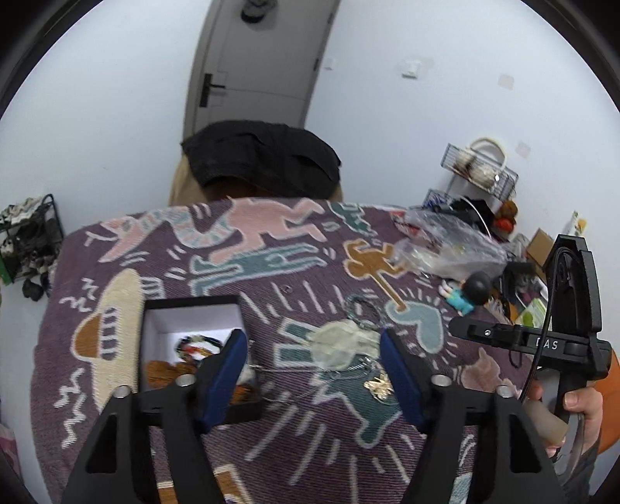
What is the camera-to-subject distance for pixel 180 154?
1268 mm

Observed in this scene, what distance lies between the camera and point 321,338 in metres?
0.26

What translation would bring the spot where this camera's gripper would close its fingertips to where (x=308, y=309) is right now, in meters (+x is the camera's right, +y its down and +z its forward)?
(-0.004, 0.019, 0.190)

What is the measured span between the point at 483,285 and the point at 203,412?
0.44 m

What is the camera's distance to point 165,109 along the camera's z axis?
3.309 ft

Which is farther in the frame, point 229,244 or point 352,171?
point 352,171

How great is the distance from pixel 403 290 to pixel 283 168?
18.47 inches

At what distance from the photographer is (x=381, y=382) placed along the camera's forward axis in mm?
249

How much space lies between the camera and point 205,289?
0.989 feet

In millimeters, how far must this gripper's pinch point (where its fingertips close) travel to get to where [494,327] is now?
149

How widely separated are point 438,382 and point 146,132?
1700 millimetres

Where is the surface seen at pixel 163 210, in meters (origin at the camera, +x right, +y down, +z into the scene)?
(-0.274, -0.110, 0.369)

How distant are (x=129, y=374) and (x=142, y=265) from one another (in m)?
0.18

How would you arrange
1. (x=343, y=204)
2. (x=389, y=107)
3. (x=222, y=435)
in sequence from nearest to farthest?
(x=222, y=435)
(x=343, y=204)
(x=389, y=107)

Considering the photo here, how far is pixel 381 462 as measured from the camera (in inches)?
6.85

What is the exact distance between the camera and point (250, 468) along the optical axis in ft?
0.49

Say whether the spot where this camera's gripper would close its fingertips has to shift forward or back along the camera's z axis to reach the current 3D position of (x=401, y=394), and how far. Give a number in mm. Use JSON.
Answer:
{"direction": "back", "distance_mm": 49}

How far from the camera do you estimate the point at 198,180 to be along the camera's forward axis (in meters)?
0.51

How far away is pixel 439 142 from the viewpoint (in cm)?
81.3

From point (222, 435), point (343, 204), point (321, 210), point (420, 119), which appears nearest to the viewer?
point (222, 435)

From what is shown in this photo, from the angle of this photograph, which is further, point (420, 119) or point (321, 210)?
point (420, 119)

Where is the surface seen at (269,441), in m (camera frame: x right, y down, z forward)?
(-0.039, 0.159, 0.177)

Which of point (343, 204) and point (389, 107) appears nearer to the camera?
point (343, 204)

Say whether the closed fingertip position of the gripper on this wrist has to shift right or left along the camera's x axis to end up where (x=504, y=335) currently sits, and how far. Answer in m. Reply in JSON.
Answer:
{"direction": "right", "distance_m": 0.145}

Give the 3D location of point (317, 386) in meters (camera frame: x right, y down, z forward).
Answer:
(0.006, 0.125, 0.235)

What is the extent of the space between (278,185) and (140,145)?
1.20 m

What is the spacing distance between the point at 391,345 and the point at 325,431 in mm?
159
